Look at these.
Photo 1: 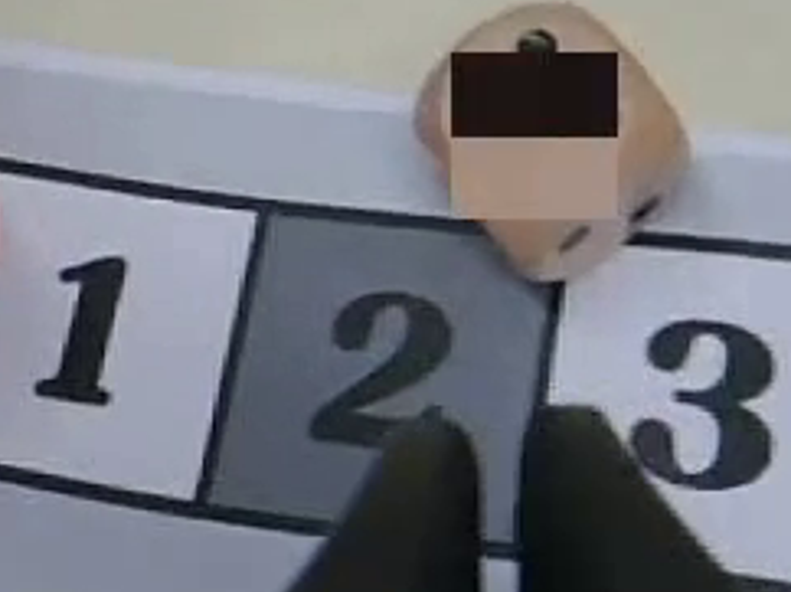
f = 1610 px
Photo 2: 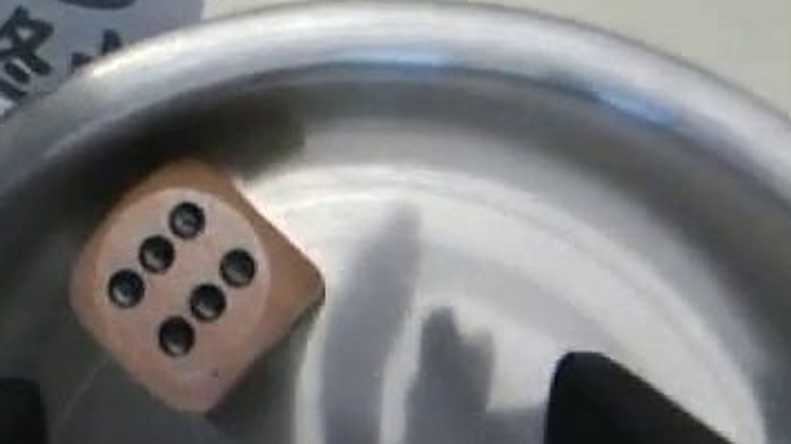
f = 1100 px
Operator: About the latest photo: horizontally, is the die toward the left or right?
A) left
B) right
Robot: A
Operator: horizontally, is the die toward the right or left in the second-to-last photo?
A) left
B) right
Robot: B
